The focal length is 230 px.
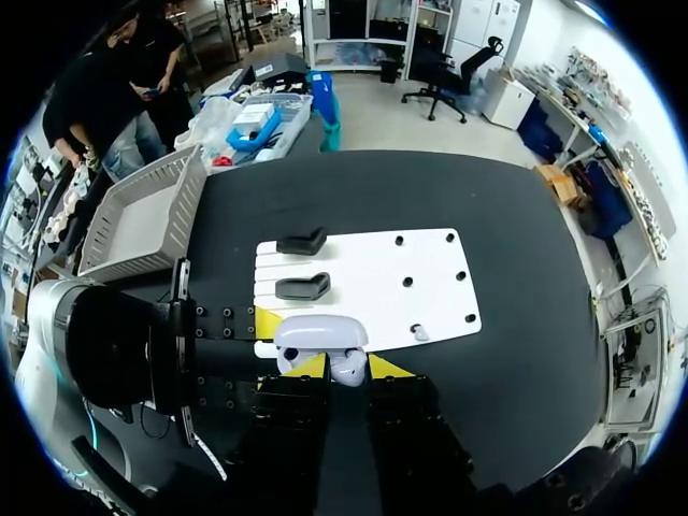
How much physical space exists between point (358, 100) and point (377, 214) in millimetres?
2188

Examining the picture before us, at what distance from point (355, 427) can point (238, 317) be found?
0.21 meters

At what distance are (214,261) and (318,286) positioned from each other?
0.18m

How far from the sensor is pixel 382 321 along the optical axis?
270 mm

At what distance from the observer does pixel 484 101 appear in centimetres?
162.6

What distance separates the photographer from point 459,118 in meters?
1.76

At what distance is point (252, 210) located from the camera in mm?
343

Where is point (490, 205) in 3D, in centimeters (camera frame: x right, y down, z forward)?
(26.7, -12.1, 35.5)

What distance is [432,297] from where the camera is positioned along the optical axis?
0.924 feet

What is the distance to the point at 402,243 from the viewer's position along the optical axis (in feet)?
0.99

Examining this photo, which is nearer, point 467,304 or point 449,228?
point 467,304

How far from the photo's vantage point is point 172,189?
37.2 cm

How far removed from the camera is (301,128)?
0.60 meters

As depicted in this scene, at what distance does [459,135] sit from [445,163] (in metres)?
1.78

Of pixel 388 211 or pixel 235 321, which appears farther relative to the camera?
pixel 388 211

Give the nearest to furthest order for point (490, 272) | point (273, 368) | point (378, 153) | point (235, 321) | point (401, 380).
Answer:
point (401, 380) → point (235, 321) → point (273, 368) → point (490, 272) → point (378, 153)

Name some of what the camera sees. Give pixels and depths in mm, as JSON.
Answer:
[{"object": "earbud", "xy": [346, 375], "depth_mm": 103}]

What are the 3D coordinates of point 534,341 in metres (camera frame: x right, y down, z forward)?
(0.300, 0.115, 0.261)
